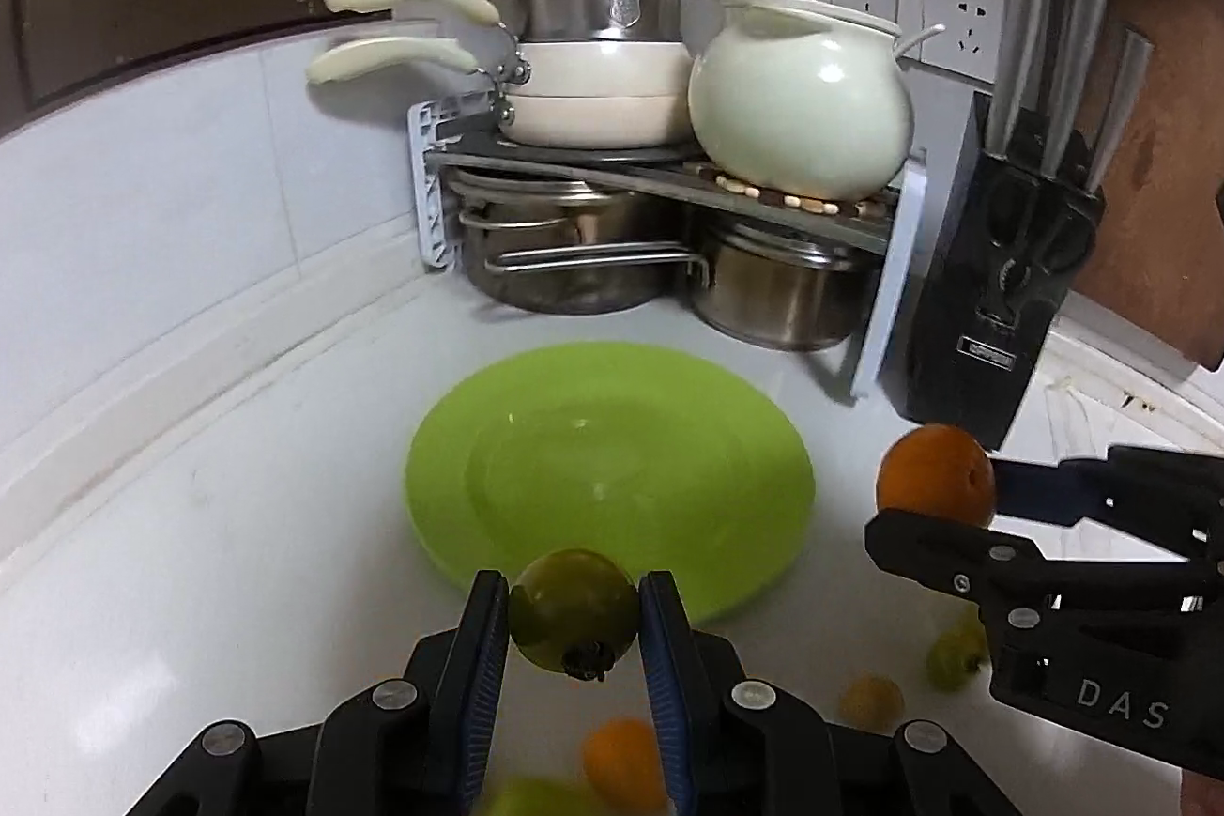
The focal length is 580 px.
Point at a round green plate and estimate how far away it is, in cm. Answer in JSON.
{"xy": [650, 457], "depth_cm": 32.9}
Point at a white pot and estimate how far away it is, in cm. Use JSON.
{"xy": [801, 101], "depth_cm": 27.2}
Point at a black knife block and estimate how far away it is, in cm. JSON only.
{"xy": [1019, 233], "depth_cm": 24.3}
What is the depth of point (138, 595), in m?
0.247
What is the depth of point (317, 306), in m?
0.443
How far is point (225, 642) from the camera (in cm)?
23.4
